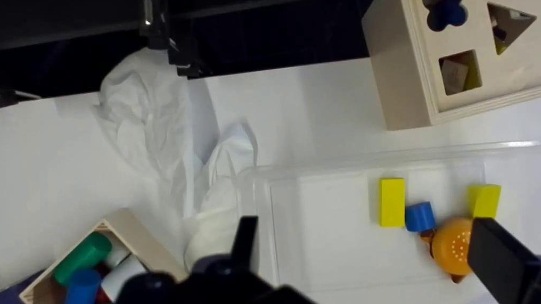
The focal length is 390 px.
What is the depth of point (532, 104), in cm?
49.2
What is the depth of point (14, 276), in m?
0.485
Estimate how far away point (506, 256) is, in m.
0.134
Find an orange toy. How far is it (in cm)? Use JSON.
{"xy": [449, 247], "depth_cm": 46.7}
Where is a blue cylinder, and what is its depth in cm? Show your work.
Location: (420, 216)
Edge pixels: (405, 221), (433, 214)
Size in the image = √((433 − 405)² + (221 − 214)²) = 29 px
True size ≈ 3.4 cm
Depth = focal length × true size / size in the image = 390 × 3.4 / 29 = 45.7 cm
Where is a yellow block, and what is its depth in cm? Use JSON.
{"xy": [392, 202], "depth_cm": 48.1}
